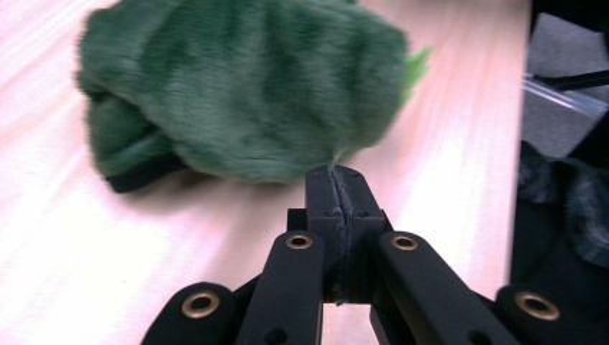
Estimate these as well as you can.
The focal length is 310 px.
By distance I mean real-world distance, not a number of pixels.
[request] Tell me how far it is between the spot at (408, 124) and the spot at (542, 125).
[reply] About 119.7 cm.
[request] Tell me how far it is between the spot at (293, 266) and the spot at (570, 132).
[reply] About 141.3 cm.
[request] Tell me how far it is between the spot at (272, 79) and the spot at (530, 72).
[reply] About 144.0 cm.
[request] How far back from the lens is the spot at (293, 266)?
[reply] About 6.5 cm.
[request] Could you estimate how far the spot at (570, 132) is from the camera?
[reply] About 109.9 cm.
